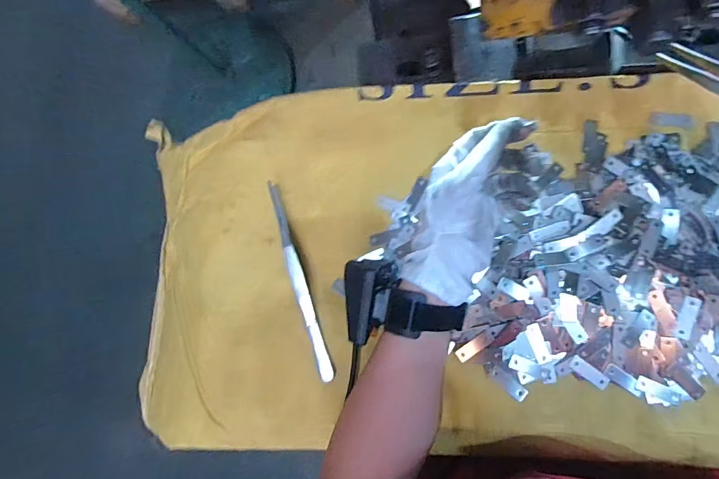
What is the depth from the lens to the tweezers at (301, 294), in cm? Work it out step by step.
Edge pixels: (268, 181), (330, 382)
True size across the view ≈ 19.7 cm
Size in pixels = √((330 - 268)² + (382 - 181)²) = 210 px
Focal length ≈ 400 px
Distance = focal length · true size / size in pixels = 400 · 19.7 / 210 = 37.5 cm
